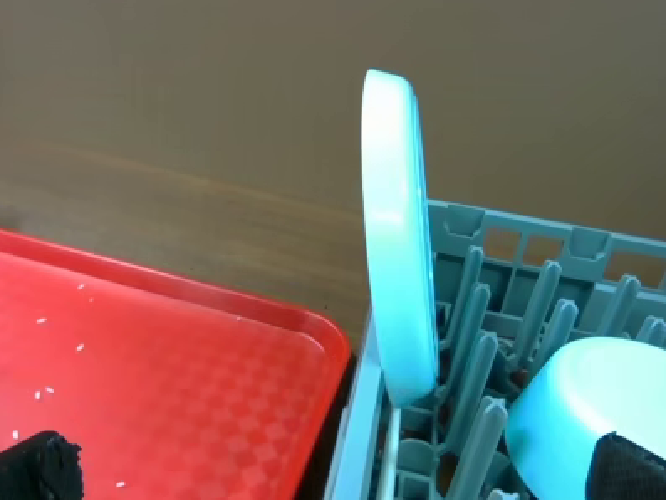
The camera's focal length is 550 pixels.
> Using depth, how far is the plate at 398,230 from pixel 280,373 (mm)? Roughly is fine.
Somewhere around 217mm.
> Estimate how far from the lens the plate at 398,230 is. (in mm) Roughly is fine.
The camera is 184mm from the plate at 398,230.
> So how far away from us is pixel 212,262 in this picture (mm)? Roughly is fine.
Roughly 501mm.
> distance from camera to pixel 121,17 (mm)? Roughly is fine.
Its depth is about 633mm.
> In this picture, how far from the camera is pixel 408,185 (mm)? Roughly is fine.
Approximately 187mm.
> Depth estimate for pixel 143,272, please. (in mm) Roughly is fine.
Maybe 444mm.
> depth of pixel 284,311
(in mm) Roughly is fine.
It's 419mm away.
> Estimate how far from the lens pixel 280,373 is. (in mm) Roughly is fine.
Pixel 280,373 sits about 373mm away.
